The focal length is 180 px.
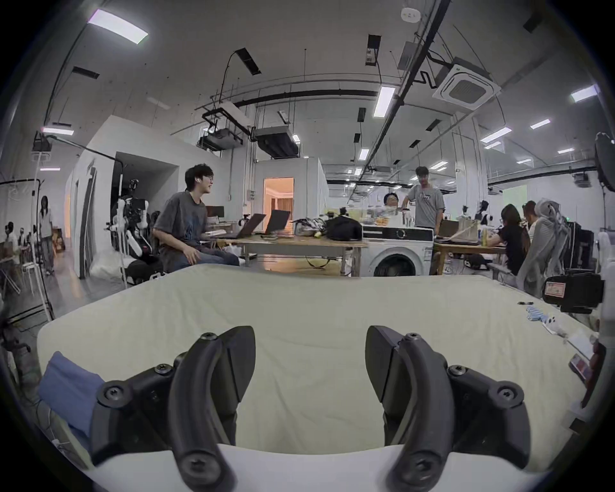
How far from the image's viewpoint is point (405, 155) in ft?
25.10

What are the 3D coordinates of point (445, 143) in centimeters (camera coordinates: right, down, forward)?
(536.9, -405.6, 502.2)

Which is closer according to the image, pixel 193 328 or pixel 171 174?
pixel 193 328

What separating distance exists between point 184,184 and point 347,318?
520.4 cm

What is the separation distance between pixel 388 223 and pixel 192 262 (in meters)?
1.52

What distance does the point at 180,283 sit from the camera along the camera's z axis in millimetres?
693

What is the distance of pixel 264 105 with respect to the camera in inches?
198.33

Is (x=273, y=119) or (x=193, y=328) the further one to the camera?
(x=273, y=119)

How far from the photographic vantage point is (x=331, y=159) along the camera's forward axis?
26.977ft

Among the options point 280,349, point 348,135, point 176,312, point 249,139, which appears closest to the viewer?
point 280,349

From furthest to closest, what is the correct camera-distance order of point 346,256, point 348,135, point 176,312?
point 348,135 → point 346,256 → point 176,312

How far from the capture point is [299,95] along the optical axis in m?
3.00

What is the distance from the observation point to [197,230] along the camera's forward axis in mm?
1375

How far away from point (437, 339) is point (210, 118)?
608.1cm

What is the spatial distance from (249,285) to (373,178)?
876.9 centimetres

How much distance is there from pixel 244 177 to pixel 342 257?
540.8 cm

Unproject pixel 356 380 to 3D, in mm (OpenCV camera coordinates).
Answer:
(92, 254, 280)

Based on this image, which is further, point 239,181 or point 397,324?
point 239,181

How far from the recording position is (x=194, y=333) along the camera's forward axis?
14.83 inches

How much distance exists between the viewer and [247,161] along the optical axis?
5.60 metres

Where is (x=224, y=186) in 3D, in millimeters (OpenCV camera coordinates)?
(-2804, -2003, 5484)

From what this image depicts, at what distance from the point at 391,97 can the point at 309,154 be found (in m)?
6.14

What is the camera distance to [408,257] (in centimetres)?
122.5
